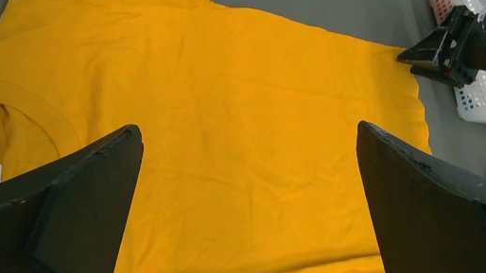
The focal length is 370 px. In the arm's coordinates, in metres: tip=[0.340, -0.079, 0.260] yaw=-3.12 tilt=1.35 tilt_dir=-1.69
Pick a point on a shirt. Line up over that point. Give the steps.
Shirt: at (222, 94)
Going straight down, the gripper lands at: (114, 201)
Error right in the picture ≈ 0.105 m
Error up in the picture ≈ 0.128 m
Picture right, in the arm's axes = (cos(yaw), sin(yaw)) = (cos(-3.12), sin(-3.12)) = (-1.000, -0.022)
Picture up, in the arm's axes = (-sin(yaw), cos(yaw)) = (0.022, -1.000)
Move = error right × picture right + error up × picture up = 0.105 × (-1.000, -0.022) + 0.128 × (0.022, -1.000) = (-0.102, -0.130) m
Target = tip + move = (0.340, -0.079) + (-0.102, -0.130) = (0.238, -0.209) m
Distance to move = √((-0.102)² + (-0.130)²) = 0.165 m
Lined up before moving (within 0.02 m)? 0.165 ≥ 0.02, so no
